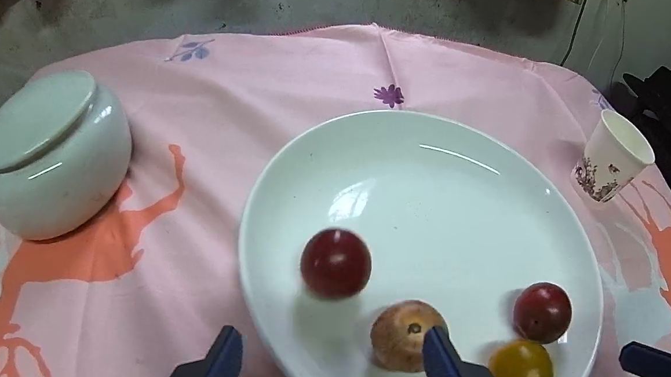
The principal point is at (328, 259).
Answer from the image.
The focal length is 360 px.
- Where in 3D space is the white ceramic jar, relative to the camera? Use the camera axes x right, y down, z forward and give the answer in inches.
= (-6.9, -2.3, 6.8)
- camera frame is x right, y down, z forward. where is the paper cup, in inches?
= (10.3, -3.1, 9.5)
